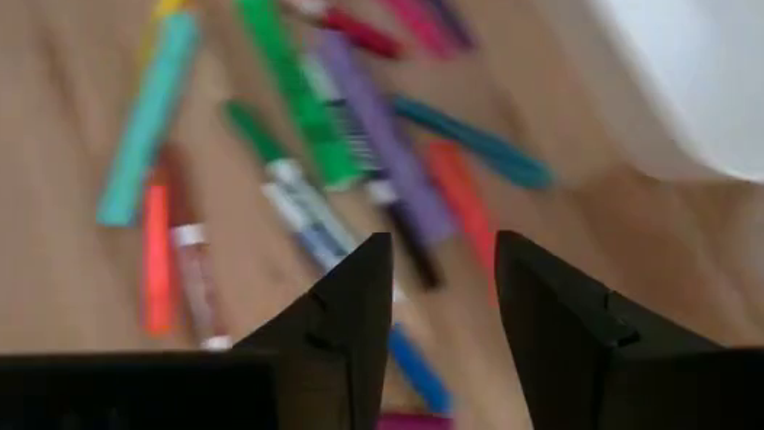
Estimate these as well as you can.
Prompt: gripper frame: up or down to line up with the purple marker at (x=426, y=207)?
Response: Down.

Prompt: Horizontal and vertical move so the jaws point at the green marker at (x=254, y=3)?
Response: Left 9.3cm and up 5.0cm.

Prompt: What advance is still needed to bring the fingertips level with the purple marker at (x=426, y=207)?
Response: 10.4cm.

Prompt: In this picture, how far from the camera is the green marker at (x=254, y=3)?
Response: 25.9cm.

